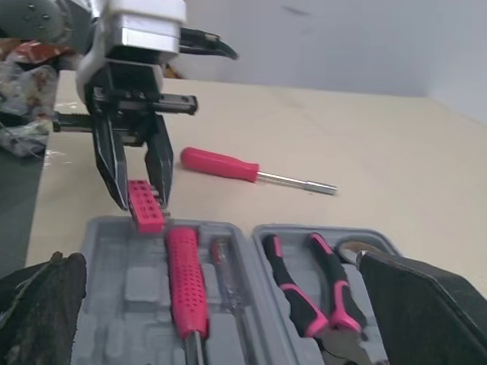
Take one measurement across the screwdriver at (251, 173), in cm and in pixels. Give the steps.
True size ≈ 16.7 cm
Edges: (181, 156), (334, 194)
Size in pixels = √((334 − 181)² + (194 − 156)²) = 158 px
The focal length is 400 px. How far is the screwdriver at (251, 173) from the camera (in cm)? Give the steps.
Distance = focal length × true size ÷ size in pixels = 400 × 16.7 ÷ 158 = 42.3 cm
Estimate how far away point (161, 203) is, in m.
0.276
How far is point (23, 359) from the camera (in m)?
0.064
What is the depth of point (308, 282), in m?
0.285
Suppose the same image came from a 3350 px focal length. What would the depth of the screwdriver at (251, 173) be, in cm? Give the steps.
Distance = focal length × true size ÷ size in pixels = 3350 × 16.7 ÷ 158 = 354.1 cm
